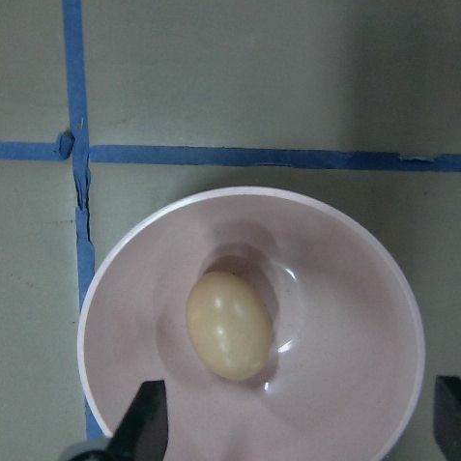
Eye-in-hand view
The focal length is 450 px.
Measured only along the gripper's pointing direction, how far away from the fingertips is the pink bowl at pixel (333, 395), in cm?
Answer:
6.9
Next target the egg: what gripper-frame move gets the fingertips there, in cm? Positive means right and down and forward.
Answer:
(-2.9, -0.5, 6.4)
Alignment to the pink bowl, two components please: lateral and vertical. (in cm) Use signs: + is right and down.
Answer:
(2.5, 3.6)
